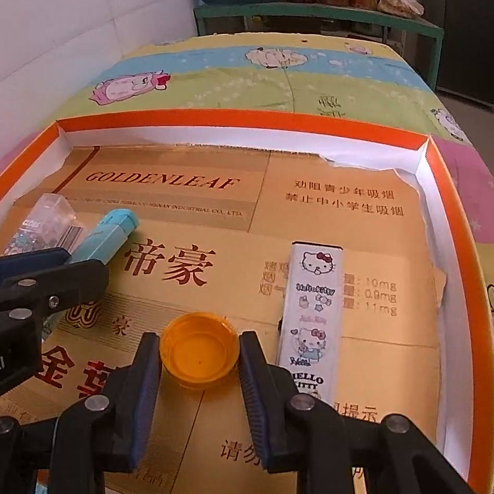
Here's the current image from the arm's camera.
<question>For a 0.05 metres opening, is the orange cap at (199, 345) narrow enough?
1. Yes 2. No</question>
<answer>1</answer>
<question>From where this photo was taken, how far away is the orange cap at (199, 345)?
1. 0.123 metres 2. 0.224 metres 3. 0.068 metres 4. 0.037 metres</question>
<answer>1</answer>
